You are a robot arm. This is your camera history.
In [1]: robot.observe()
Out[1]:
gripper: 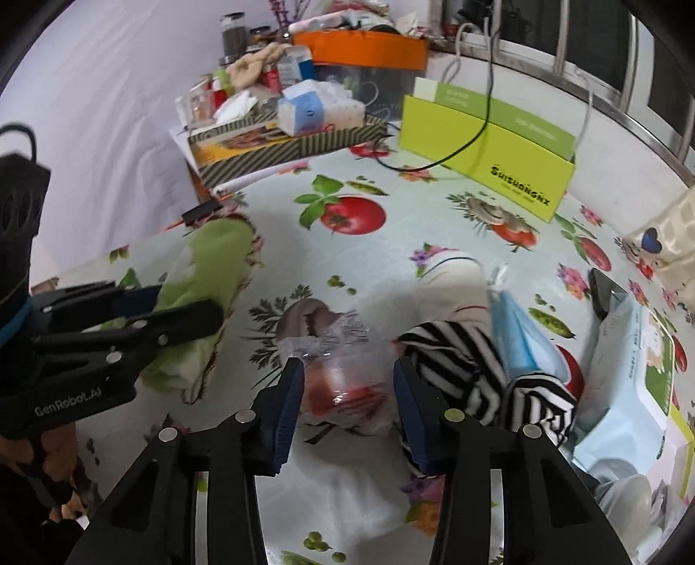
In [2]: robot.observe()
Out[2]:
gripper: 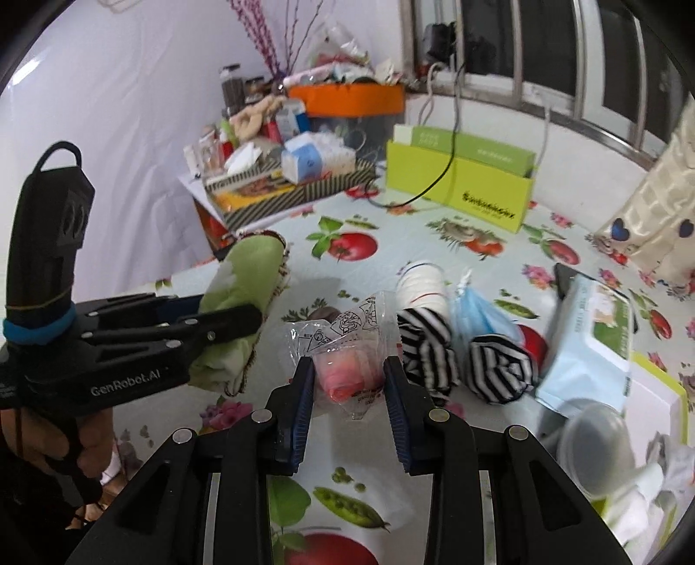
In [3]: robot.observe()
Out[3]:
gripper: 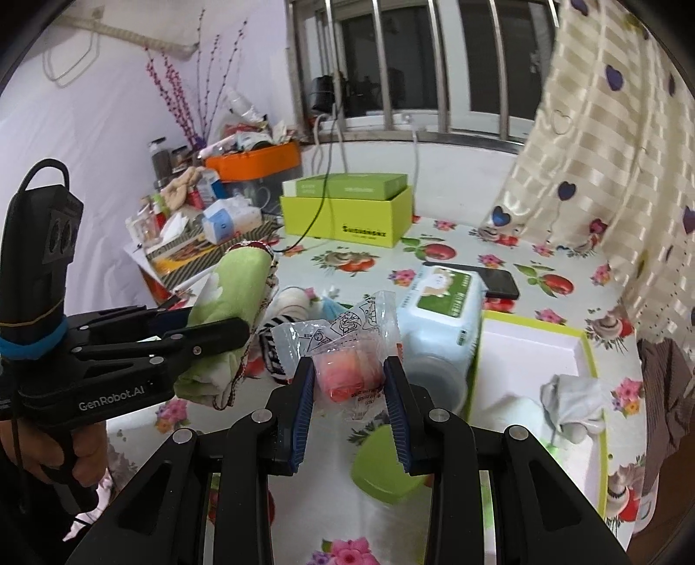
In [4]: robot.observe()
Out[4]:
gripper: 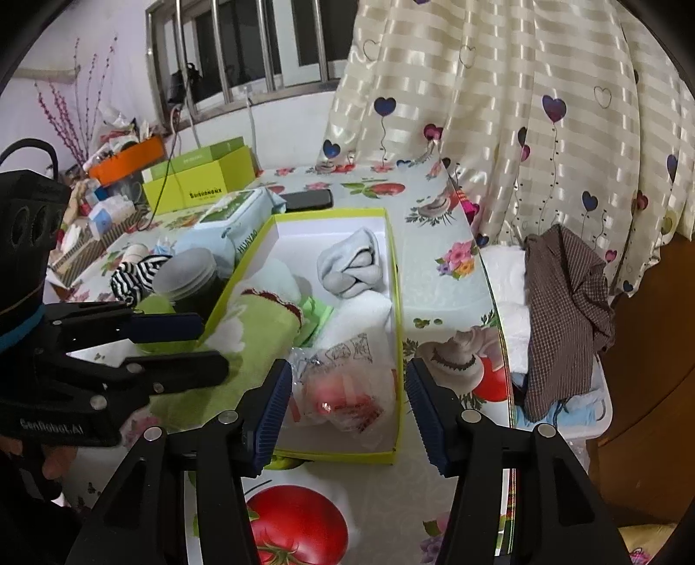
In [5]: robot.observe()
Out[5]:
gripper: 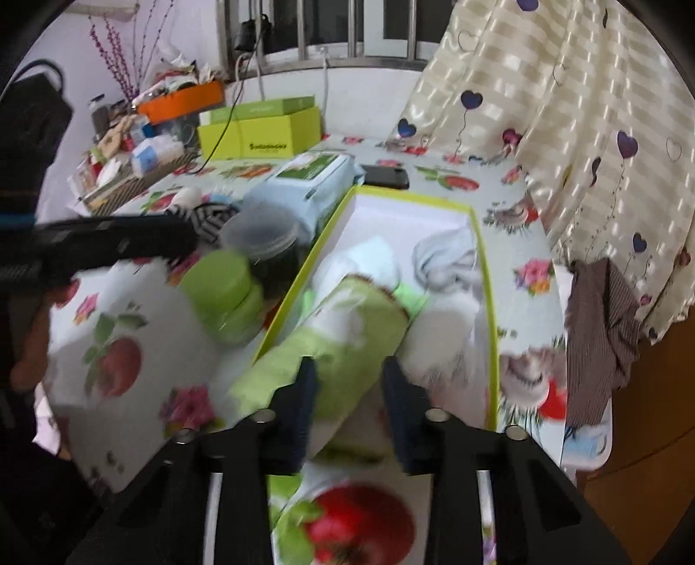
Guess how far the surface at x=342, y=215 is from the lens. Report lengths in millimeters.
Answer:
292 mm
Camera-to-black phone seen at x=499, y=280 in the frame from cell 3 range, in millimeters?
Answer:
386 mm
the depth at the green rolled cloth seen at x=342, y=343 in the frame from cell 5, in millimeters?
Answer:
139 mm
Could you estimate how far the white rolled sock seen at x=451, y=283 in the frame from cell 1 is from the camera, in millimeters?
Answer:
152 mm
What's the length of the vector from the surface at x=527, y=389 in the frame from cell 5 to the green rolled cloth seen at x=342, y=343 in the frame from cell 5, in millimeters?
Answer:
158 mm
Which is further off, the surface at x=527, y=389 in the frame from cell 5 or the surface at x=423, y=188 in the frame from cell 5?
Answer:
The surface at x=423, y=188 in the frame from cell 5
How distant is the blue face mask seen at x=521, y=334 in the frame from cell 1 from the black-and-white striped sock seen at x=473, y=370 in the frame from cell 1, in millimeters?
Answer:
66 mm
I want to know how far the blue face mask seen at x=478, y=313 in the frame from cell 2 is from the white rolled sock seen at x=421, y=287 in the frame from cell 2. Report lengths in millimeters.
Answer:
59 mm
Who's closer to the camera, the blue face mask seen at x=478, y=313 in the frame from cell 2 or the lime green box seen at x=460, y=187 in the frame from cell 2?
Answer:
The blue face mask
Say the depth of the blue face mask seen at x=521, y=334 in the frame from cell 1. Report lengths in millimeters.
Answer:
148 mm
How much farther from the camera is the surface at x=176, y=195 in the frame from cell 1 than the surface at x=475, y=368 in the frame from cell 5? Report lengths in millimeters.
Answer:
677 mm
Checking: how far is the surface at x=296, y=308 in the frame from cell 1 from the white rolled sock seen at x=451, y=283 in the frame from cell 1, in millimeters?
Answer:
109 mm
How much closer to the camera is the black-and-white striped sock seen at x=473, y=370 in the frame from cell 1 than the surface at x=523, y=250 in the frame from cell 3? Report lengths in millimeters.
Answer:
371 mm
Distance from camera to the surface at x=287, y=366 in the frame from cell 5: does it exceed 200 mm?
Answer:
Nope
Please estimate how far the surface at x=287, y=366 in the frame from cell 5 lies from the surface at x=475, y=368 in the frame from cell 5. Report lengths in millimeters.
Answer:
125 mm
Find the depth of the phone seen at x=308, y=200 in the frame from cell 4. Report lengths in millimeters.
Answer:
433 mm
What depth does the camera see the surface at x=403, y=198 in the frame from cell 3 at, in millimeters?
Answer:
522 mm
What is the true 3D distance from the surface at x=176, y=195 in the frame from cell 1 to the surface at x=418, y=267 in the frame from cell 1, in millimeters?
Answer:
1028 mm
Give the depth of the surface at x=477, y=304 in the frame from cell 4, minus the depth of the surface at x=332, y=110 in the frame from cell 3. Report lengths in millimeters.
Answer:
-398 mm
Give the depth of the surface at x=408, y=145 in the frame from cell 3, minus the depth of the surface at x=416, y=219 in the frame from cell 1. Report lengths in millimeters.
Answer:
288 mm
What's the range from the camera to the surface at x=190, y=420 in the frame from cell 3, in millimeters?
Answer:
241 mm
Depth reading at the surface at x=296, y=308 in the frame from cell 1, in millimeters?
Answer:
194 mm
